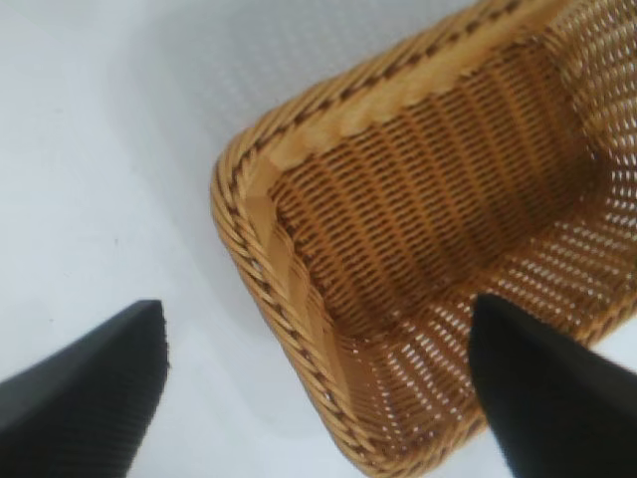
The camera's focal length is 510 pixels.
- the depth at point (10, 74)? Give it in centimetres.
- Seen from the camera, point (10, 74) lies at a depth of 23.0 centimeters.
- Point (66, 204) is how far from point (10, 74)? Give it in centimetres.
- The vector from point (10, 74) to point (66, 204) has a length of 6.1 centimeters.
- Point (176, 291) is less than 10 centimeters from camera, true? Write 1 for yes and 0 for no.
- 0
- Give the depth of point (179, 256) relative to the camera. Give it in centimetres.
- Relative to the camera, point (179, 256) sits at a depth of 26.2 centimeters.
